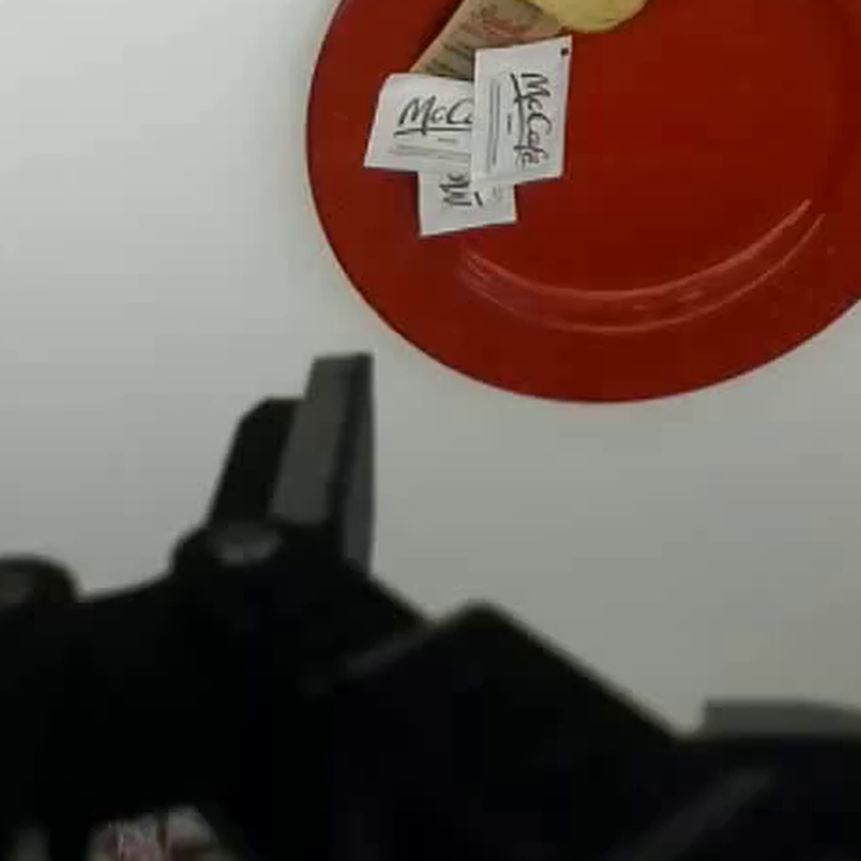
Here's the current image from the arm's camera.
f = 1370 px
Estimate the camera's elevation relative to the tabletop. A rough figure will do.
513mm

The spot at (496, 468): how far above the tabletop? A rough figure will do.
0mm

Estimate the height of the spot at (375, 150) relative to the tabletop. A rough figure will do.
15mm

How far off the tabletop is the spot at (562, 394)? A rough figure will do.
18mm

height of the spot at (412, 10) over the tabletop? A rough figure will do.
15mm

